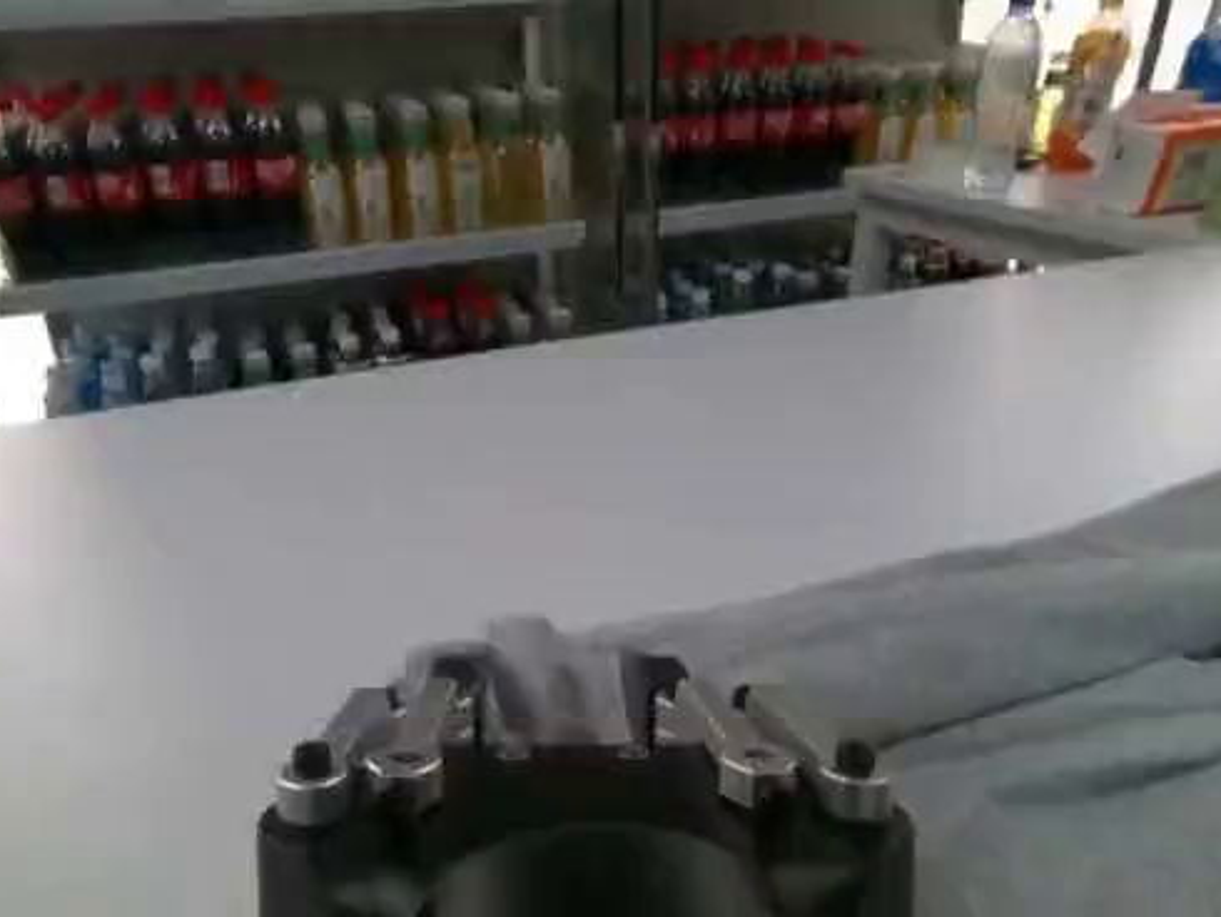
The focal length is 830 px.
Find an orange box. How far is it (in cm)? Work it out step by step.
Location: (1189, 153)
Endpoints: (1181, 113), (1198, 208)
Size in pixels = √((1198 − 1181)² + (208 − 113)²) = 97 px
Actual size ≈ 10.3 cm
Depth = focal length × actual size / size in pixels = 830 × 10.3 / 97 = 88.1 cm
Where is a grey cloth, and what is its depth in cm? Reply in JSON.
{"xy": [1095, 758], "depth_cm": 23.3}
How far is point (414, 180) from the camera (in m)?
1.249
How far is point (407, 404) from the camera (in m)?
0.514
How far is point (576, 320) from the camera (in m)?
1.447
